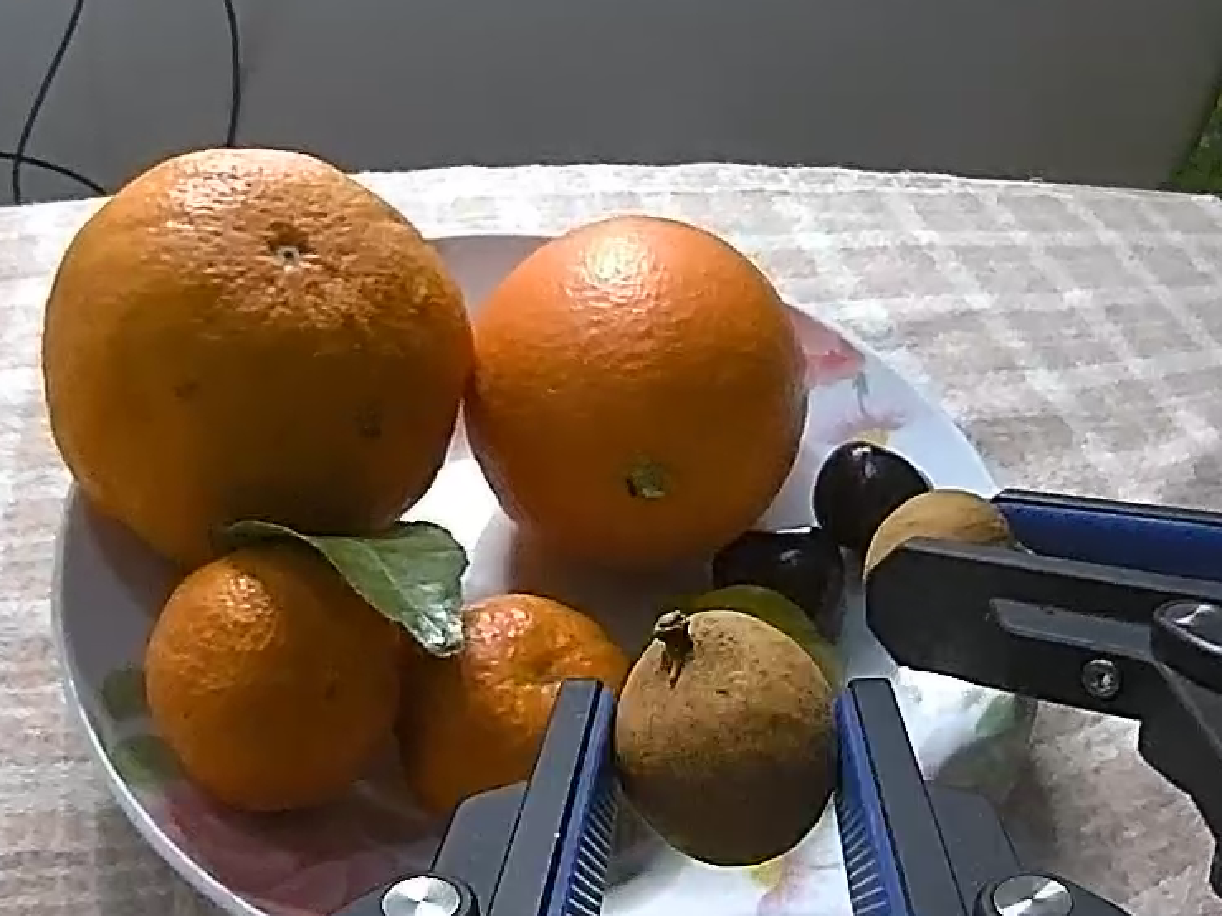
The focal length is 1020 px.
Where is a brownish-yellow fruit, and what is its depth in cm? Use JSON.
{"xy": [723, 710], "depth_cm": 10.9}
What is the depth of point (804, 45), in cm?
64.5
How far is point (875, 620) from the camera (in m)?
0.139
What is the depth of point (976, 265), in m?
0.343
